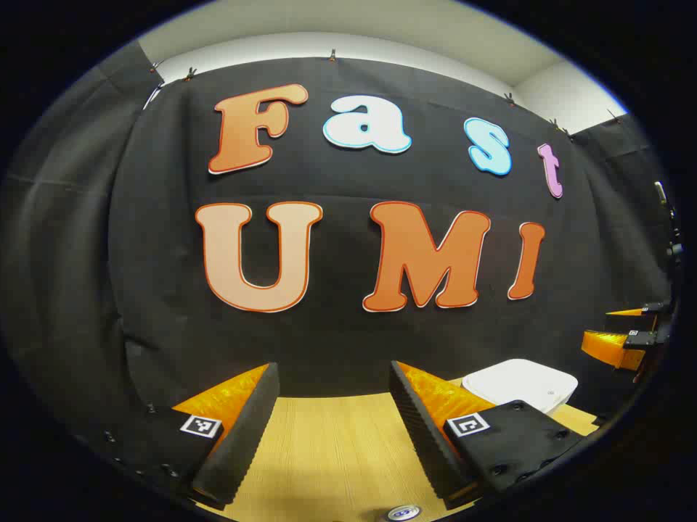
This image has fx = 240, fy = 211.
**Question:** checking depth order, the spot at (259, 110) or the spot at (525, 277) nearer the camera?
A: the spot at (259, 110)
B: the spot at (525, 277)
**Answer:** A

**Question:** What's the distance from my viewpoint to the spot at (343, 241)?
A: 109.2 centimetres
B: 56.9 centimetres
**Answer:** B

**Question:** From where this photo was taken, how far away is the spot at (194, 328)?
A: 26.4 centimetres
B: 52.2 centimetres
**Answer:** B

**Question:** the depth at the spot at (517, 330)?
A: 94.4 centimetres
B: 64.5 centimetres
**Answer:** B

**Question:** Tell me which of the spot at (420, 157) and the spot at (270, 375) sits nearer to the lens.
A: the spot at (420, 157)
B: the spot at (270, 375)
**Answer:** B

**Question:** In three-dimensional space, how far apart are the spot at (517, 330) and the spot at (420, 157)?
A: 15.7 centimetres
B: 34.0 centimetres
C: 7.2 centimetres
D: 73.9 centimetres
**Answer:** D

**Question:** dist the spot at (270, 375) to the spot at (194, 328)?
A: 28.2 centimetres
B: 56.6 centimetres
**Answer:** B

